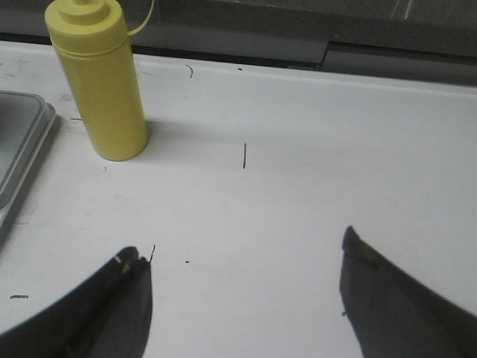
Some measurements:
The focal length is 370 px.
- Report the seasoning bottle at (99, 83)'s offset above or below the gripper's aim line in the gripper's frame. Use a full sentence.
- Seen from the wrist camera, the seasoning bottle at (99, 83) sits off the gripper axis vertically, at 1.2 inches up.
- Q: lateral offset of the seasoning bottle at (99, 83) from the end effector's fingertips. Use a full sentence.
- Measured left/right from the fingertips, the seasoning bottle at (99, 83) sits 4.8 inches left.
- Along the approach direction, how far is the seasoning bottle at (99, 83) past the fingertips? Use a full sentence.
- The axial distance from the jaws to the seasoning bottle at (99, 83) is 8.9 inches.
